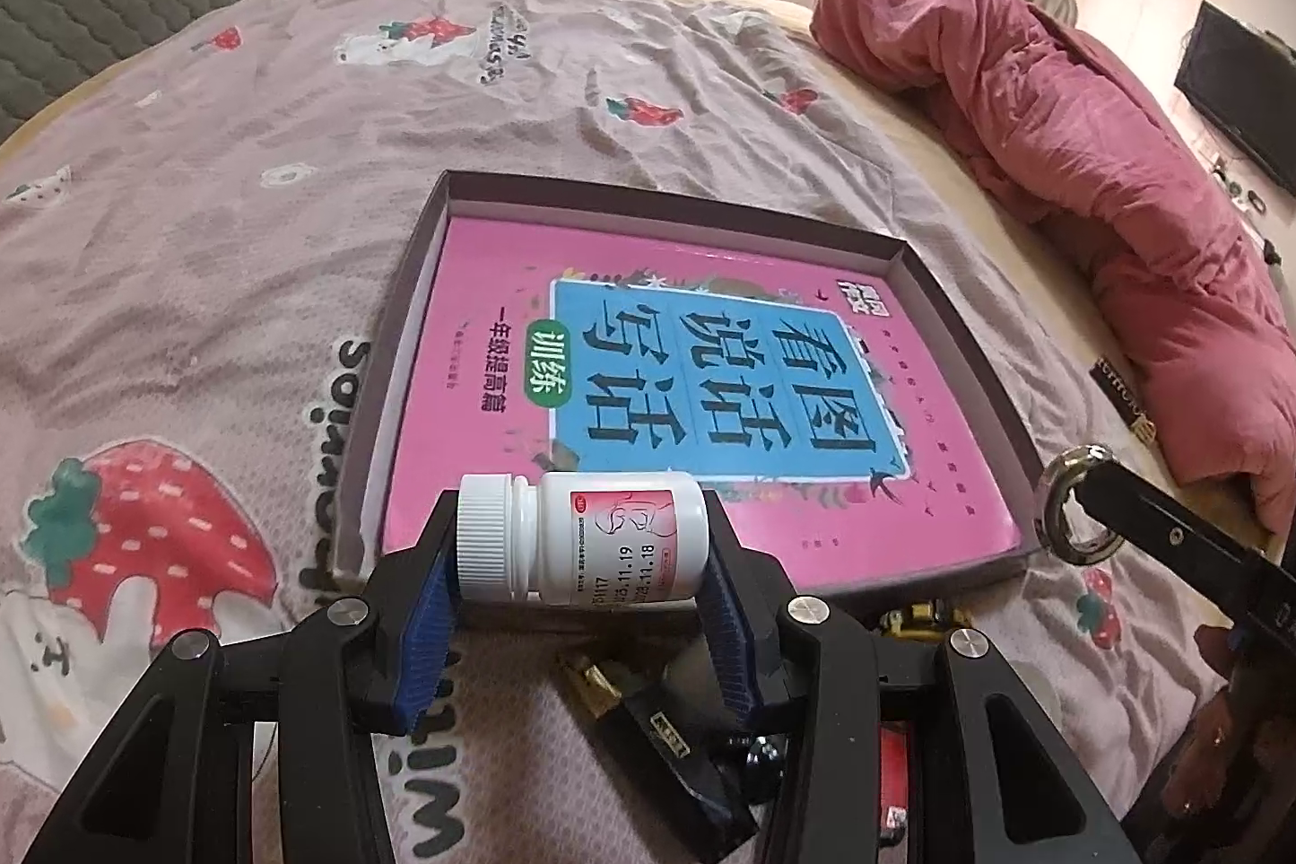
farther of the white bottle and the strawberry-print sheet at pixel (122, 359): the strawberry-print sheet
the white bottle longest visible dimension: 46 mm
